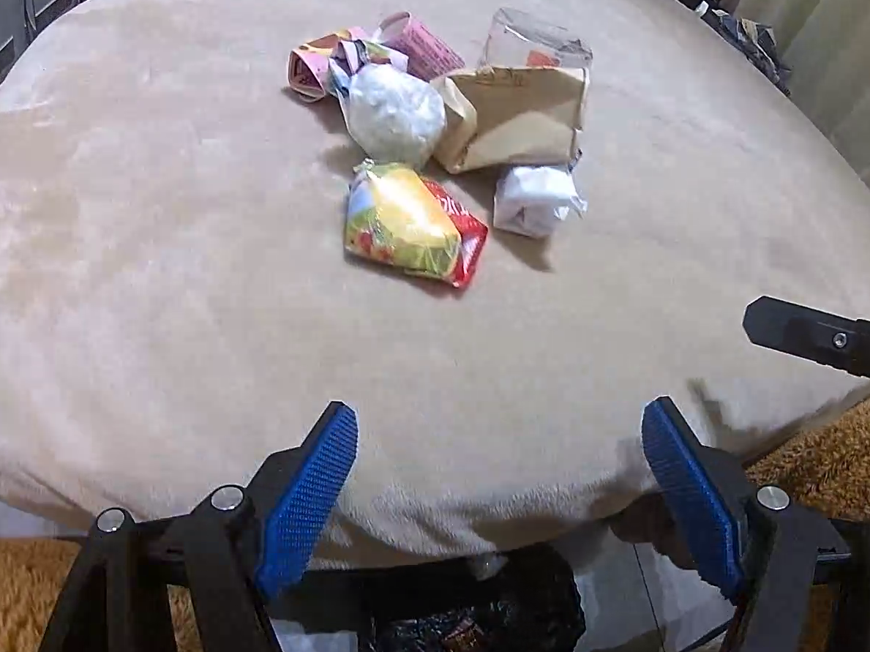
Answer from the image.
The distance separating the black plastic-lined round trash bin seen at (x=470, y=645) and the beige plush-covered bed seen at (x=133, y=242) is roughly 58.1 centimeters.
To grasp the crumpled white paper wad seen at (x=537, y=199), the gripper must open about 4.6 centimeters.
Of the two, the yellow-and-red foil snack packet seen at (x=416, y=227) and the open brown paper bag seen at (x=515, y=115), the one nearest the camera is the yellow-and-red foil snack packet.
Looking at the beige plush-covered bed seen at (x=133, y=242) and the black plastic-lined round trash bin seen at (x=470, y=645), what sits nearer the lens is the beige plush-covered bed.
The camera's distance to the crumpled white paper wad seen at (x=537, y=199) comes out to 21.4 centimeters.
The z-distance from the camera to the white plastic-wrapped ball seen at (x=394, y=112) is 19.1 centimeters.
